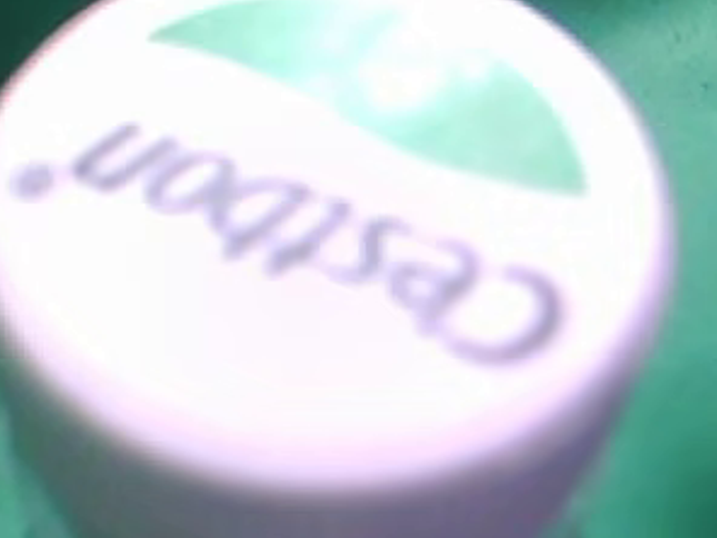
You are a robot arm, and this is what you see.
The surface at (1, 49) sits 42 centimetres from the camera.
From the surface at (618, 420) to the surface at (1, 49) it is 25 centimetres.
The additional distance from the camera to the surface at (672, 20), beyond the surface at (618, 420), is 8 centimetres.
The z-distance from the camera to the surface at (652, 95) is 44 centimetres.
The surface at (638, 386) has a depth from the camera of 39 centimetres.
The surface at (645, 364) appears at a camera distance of 39 centimetres.
